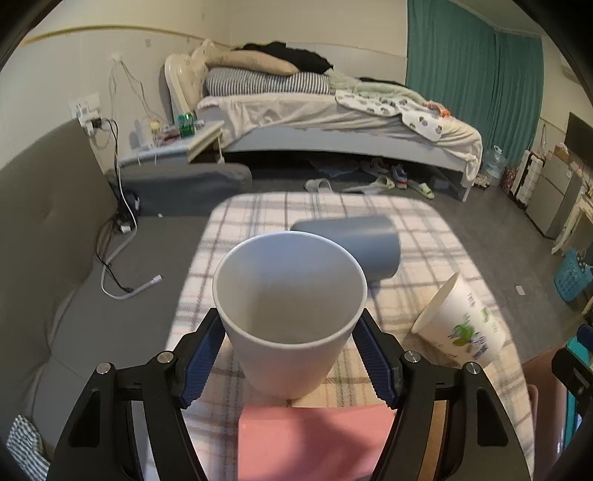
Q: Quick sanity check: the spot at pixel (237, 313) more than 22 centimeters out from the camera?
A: no
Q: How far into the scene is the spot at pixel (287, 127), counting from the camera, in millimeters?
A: 1165 millimeters
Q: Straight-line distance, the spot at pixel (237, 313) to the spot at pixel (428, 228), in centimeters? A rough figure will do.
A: 32 centimeters
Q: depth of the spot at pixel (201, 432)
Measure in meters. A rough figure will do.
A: 0.13 meters
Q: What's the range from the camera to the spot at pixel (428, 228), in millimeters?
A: 313 millimeters
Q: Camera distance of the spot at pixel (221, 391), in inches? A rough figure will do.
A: 6 inches
